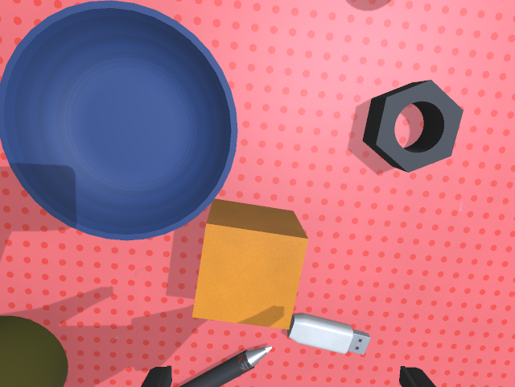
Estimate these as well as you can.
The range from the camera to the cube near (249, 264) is six inches.
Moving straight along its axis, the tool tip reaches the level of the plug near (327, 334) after four inches.
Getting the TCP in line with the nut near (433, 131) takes three inches to the right and two inches up.
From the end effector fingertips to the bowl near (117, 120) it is six inches.
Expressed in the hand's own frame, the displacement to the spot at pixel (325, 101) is one inch to the right, three inches up and four inches forward.
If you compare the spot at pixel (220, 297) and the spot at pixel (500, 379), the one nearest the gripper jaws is the spot at pixel (220, 297).
